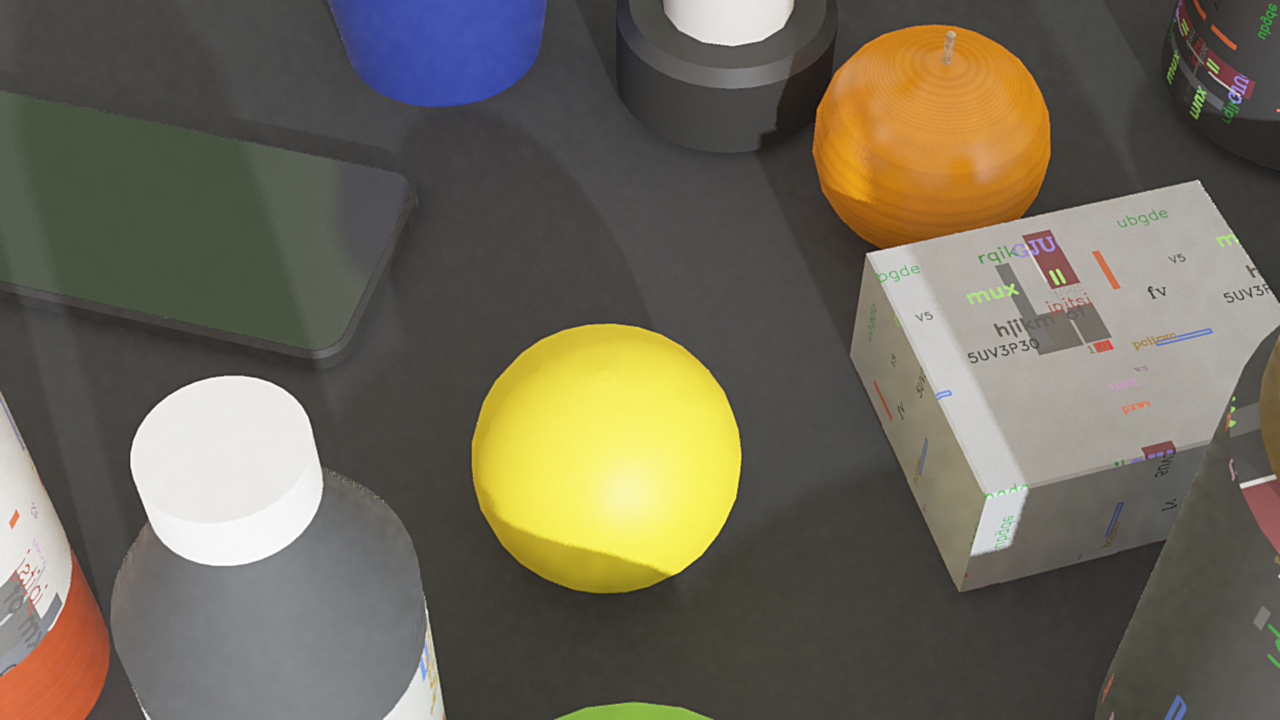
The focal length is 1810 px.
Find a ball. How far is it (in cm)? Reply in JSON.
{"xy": [606, 458], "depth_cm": 41.6}
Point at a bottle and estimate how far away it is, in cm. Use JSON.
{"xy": [265, 573], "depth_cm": 30.9}
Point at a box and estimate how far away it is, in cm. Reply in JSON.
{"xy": [1059, 374], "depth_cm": 45.1}
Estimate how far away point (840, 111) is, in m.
0.503
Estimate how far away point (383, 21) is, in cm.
54.0
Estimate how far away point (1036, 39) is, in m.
0.592
